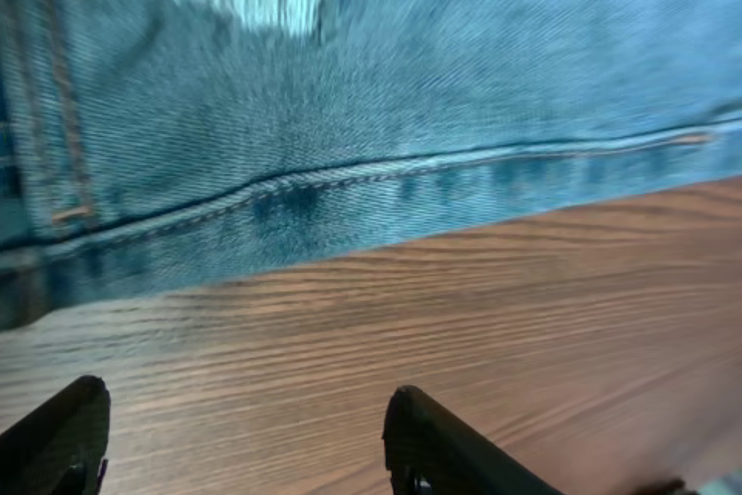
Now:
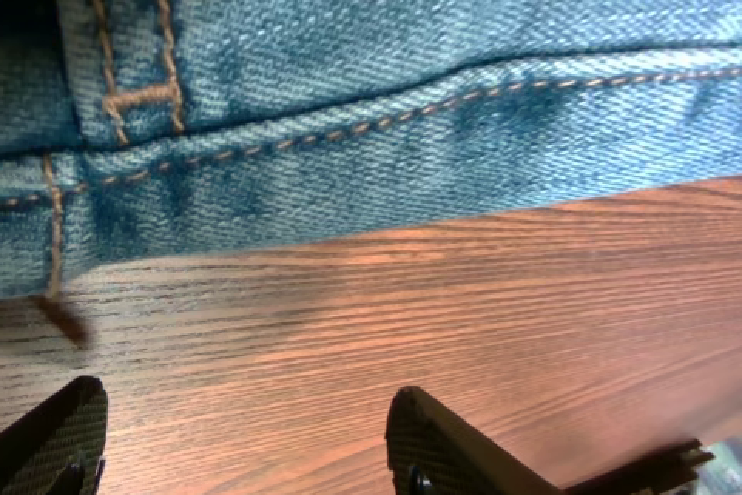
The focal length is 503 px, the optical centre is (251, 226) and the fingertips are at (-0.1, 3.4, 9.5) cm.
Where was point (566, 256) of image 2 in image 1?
[442, 297]
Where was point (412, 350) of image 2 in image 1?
[332, 386]
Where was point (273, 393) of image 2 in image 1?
[217, 429]
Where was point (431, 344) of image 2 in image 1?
[348, 380]
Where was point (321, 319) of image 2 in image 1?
[243, 360]
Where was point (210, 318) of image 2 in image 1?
[150, 362]
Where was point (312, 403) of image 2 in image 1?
[253, 438]
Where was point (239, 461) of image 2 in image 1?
out of view
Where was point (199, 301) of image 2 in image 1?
[140, 348]
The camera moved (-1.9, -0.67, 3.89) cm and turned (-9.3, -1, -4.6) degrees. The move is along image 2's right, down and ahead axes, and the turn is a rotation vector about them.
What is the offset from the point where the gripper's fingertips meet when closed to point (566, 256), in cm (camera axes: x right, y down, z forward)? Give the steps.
Match in image 1: (442, 297)
Lens distortion: small
Corrected for the turn = (442, 297) rotated by (9.3, 1, 4.6) degrees = (447, 230)
Disparity in x = 447 - 566 = -119 px
Pixels from centre = 447 - 251 = 196 px
Depth = (focal length * move right - pixels from centre * move ahead) / disparity = (503 * (-1.9) - 196 * 3.89) / (-119) = (-955.7 - 762.44) / (-119) = -1718.14 / (-119) = 14.4 cm
Right of the camera = (x - centre x) * depth / focal length = (566 - 251) * 14.4 / 503 = 9.0 cm
Down from the camera = (y - centre y) * depth / focal length = (256 - 226) * 14.4 / 503 = 0.9 cm
From the fingertips = (right, down, depth) - fingertips = (9.0, 0.9, 14.4) - (-0.1, 3.4, 9.5) = (9.1, -2.5, 4.9) cm
Would closing now pinch that exact spot? no
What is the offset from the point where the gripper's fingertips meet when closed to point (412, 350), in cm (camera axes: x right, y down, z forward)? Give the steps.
Match in image 1: (332, 386)
Lens distortion: small
Corrected for the turn = (332, 386) rotated by (9.3, 1, 4.6) degrees = (328, 306)
Disparity in x = 328 - 412 = -84 px
Pixels from centre = 328 - 251 = 77 px
Depth = (focal length * move right - pixels from centre * move ahead) / disparity = (503 * (-1.9) - 77 * 3.89) / (-84) = (-955.7 - 299.53) / (-84) = -1255.23 / (-84) = 14.9 cm
Right of the camera = (x - centre x) * depth / focal length = (412 - 251) * 14.9 / 503 = 4.8 cm
Down from the camera = (y - centre y) * depth / focal length = (350 - 226) * 14.9 / 503 = 3.7 cm
From the fingertips = (right, down, depth) - fingertips = (4.8, 3.7, 14.9) - (-0.1, 3.4, 9.5) = (4.9, 0.3, 5.4) cm
Would closing now pinch that exact spot? no
